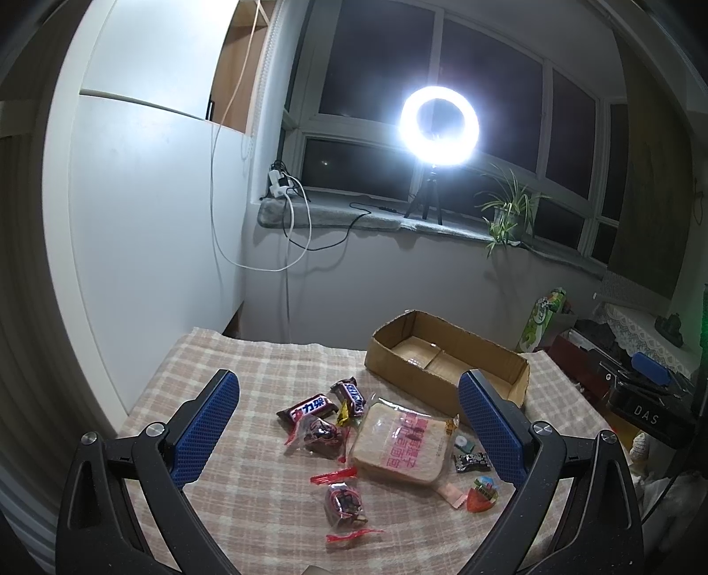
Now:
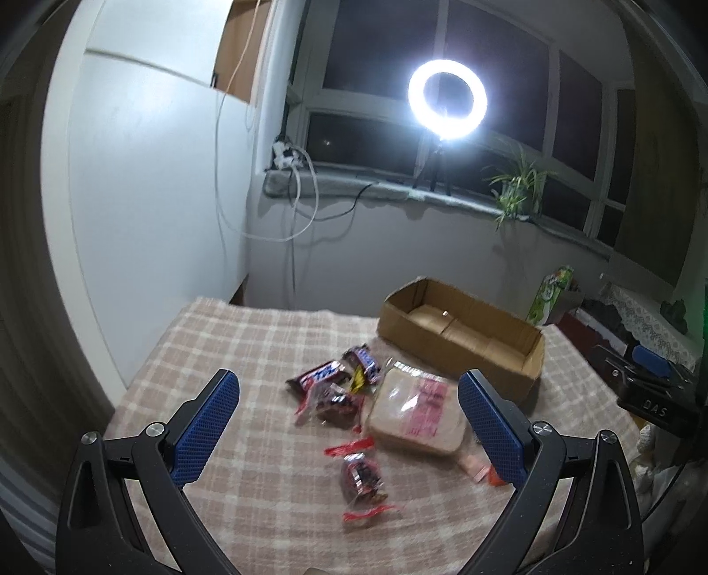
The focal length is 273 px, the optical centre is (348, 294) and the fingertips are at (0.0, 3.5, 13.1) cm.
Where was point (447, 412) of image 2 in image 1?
[426, 445]
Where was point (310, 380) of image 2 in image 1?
[299, 412]
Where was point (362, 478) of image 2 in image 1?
[344, 505]
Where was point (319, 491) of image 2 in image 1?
[306, 515]
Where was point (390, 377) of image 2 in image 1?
[374, 412]
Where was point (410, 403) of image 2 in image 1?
[392, 436]
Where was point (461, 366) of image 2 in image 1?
[446, 398]
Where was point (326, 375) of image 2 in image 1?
[315, 407]
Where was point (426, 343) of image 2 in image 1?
[411, 377]
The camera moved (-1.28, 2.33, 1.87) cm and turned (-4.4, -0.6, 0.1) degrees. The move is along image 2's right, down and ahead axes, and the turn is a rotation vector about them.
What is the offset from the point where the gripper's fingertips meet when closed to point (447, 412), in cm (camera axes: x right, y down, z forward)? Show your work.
Match in image 1: (426, 445)
Lens distortion: noticeable, but triangulation still works here
Corrected for the turn = (426, 445) rotated by (4.4, 0.6, -0.1) degrees = (426, 419)
Parallax in x = 426 − 447 = -21 px
Pixels from centre = 426 − 348 = 78 px
Depth = (focal length × move right − pixels from centre × move ahead) ÷ parallax = (273 × (-1.28) − 78 × 1.87) ÷ (-21) = (-349.44 − 145.86) ÷ (-21) = -495.3 ÷ (-21) = 23.6 cm
Right of the camera ≈ 9.6 cm
Down from the camera ≈ 11.6 cm
Offset = (right, down, depth) − fingertips = (9.6, 11.6, 23.6) − (0.0, 3.5, 13.1) = (9.6, 8.1, 10.5) cm
Is that point where the fingertips would close? no
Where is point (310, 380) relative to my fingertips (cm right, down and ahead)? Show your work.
Match in image 1: (299, 412)
Lens distortion: small
Corrected for the turn = (299, 412) rotated by (4.4, 0.6, -0.1) degrees = (304, 388)
Parallax in y = 388 − 380 = 8 px, too small to triangulate
Depth by eye ≈ 30.4 cm
Right of the camera ≈ -4.4 cm
Down from the camera ≈ 10.0 cm
Offset = (right, down, depth) − fingertips = (-4.4, 10.0, 30.4) − (0.0, 3.5, 13.1) = (-4.4, 6.5, 17.3) cm
Is that point where the fingertips would close? no
